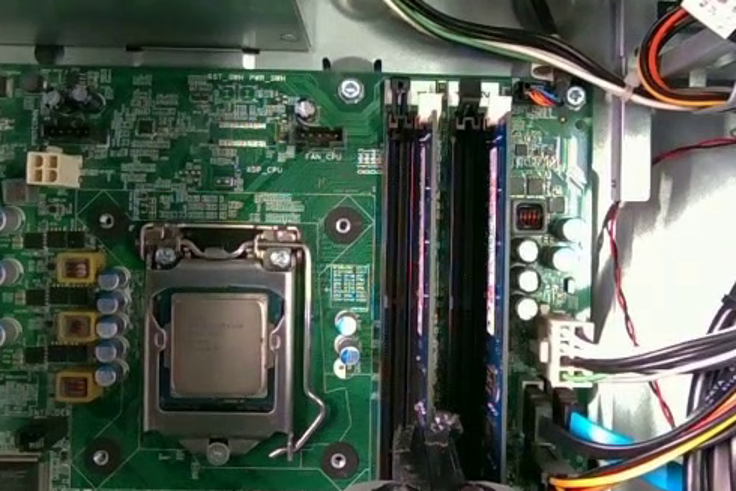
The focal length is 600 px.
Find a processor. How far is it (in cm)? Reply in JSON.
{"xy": [215, 350], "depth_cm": 18.4}
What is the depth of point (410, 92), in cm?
19.0
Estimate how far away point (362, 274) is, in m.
0.19
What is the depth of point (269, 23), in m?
0.17
